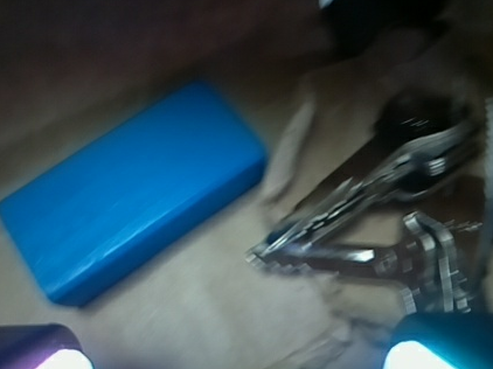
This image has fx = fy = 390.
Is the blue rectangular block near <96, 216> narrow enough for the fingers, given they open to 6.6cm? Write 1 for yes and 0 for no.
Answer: 1
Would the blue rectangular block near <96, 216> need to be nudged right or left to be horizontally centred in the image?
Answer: right
